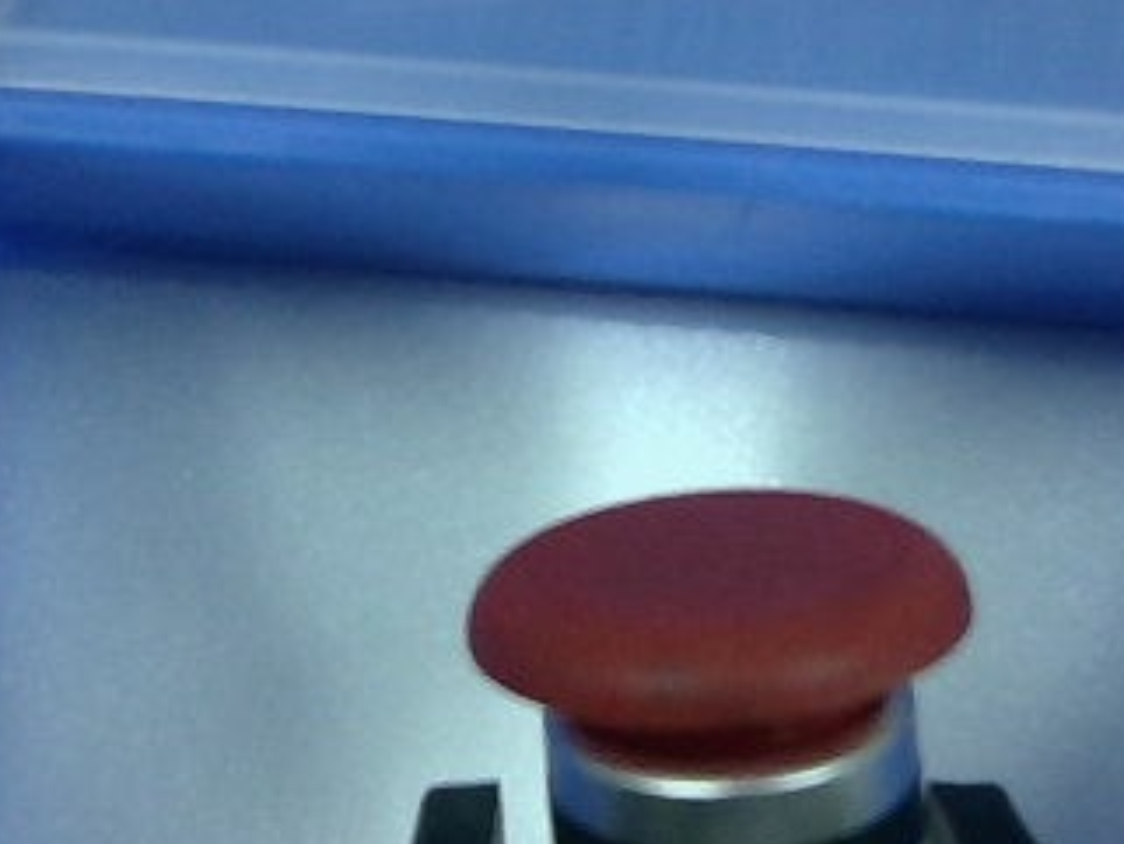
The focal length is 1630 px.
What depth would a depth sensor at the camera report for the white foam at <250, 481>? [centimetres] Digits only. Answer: 19.8
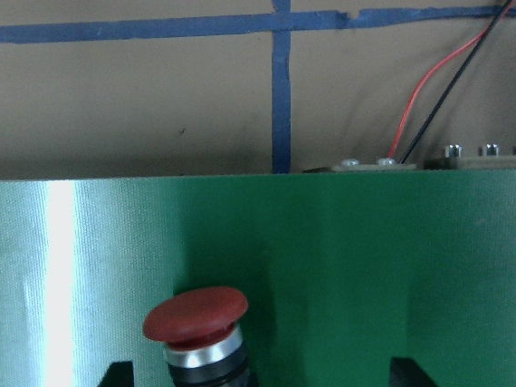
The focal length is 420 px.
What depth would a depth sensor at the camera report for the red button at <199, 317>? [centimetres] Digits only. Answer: 15.0
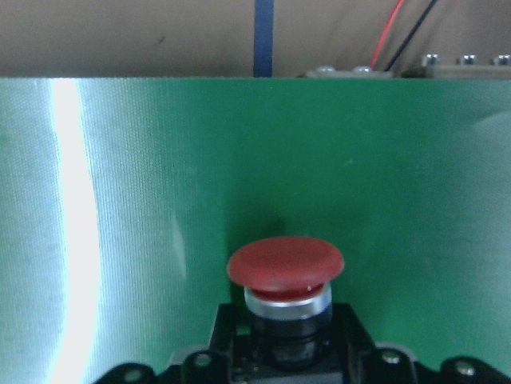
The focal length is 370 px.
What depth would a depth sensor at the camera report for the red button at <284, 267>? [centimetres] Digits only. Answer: 12.5
